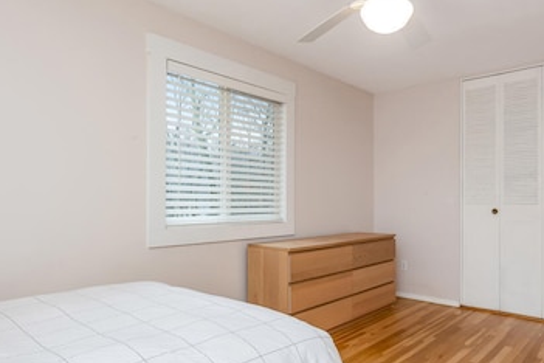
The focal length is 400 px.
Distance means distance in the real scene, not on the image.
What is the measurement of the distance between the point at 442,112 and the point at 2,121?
3.77 m

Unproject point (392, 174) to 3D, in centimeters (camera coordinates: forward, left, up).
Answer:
(457, -145, 7)

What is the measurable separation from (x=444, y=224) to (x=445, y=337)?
142 cm

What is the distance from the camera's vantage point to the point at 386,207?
4615mm

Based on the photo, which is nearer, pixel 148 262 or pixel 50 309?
pixel 50 309

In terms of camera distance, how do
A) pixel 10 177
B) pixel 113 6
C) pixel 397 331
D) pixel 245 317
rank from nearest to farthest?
1. pixel 245 317
2. pixel 10 177
3. pixel 113 6
4. pixel 397 331

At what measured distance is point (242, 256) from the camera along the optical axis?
3.29 meters

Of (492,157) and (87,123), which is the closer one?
(87,123)

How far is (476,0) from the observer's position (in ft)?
8.19

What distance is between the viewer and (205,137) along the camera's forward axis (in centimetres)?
314

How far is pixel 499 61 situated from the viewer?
3.53 metres

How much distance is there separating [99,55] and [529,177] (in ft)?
12.0

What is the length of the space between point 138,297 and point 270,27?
2152 millimetres

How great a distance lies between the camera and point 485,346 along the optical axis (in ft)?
9.20

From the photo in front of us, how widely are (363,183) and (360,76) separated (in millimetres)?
1213

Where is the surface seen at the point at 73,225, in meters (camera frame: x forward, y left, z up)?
(2.45, 1.12, -0.27)

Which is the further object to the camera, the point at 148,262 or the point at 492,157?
the point at 492,157

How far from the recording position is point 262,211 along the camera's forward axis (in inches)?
139

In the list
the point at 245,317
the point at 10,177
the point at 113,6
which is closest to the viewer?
the point at 245,317

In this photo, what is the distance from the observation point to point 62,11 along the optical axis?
2.48 m

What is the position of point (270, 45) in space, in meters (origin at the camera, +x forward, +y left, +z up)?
(3.45, -0.02, 1.13)

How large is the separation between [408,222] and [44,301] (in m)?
3.61

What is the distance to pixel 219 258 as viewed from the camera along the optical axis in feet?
10.3
